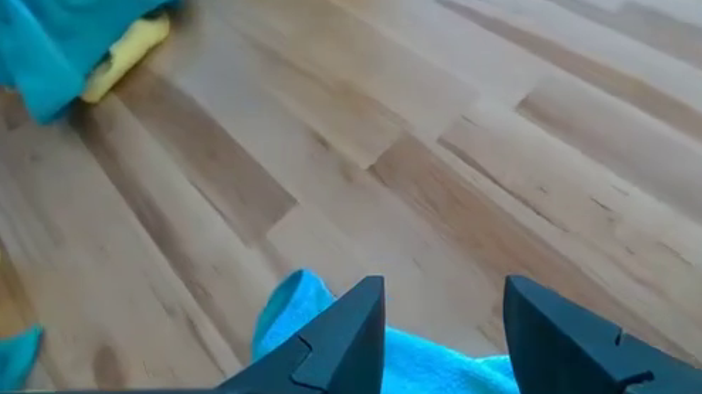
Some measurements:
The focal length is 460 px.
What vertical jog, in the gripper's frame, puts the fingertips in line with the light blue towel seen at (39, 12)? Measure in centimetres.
Go 8 centimetres up.
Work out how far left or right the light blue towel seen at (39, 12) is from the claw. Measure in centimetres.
Probably 30 centimetres to the left.
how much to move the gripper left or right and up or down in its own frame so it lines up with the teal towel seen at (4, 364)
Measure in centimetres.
You'd move 27 centimetres to the left and 13 centimetres down.
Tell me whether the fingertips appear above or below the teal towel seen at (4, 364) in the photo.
In the photo, the fingertips are above the teal towel seen at (4, 364).
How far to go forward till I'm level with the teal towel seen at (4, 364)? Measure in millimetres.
That'd be 139 millimetres.
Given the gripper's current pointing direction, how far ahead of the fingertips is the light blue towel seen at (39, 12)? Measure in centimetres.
Approximately 29 centimetres.
